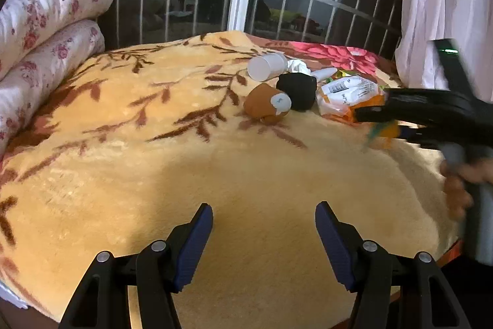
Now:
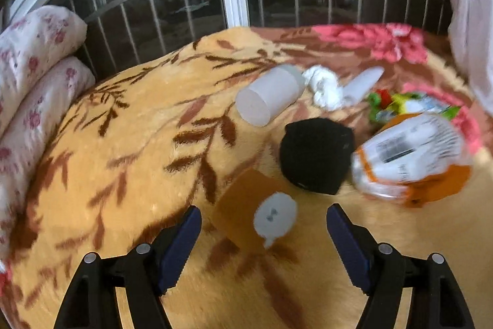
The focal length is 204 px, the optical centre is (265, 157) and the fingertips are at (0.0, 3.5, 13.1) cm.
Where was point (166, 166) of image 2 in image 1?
[204, 87]
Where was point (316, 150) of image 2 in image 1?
[297, 86]
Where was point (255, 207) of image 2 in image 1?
[271, 96]
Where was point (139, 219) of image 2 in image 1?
[183, 109]
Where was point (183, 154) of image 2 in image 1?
[215, 84]
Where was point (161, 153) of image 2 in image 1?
[198, 82]
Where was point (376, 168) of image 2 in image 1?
[329, 96]
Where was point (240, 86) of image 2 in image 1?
[243, 64]
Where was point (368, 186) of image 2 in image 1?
[325, 106]
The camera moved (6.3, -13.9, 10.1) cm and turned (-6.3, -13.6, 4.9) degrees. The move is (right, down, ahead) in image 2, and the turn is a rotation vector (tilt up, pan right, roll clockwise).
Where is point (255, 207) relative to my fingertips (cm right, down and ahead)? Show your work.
Same point in image 1: (271, 96)
Lens distortion: small
Corrected for the turn = (271, 96) rotated by (6.3, 13.6, -4.9) degrees = (315, 66)
Disparity in y = 66 − 207 = -141 px
Pixels from centre = 66 − 157 = -91 px
Depth = (focal length × move down − pixels from centre × move ahead) ÷ disparity = (204 × (-13.9) − (-91) × 10.1) ÷ (-141) = (-2835.6 − (-919.1)) ÷ (-141) = -1916.5 ÷ (-141) = 13.6 cm
Right of the camera ≈ -0.7 cm
Down from the camera ≈ 3.5 cm
From the fingertips = (right, down, depth) − fingertips = (-0.7, 3.5, 13.6) − (0.0, 3.5, 13.1) = (-0.7, 0.0, 0.5) cm
Between the fingers? maybe
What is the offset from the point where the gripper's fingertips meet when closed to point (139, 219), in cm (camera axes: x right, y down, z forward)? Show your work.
Same point in image 1: (183, 109)
Lens distortion: too large to triangulate
Estimated depth ≈ 15.3 cm
Right of the camera ≈ -11.4 cm
Down from the camera ≈ 5.6 cm
From the fingertips = (right, down, depth) − fingertips = (-11.4, 5.6, 15.3) − (0.0, 3.5, 13.1) = (-11.4, 2.1, 2.2) cm
Between the fingers? no
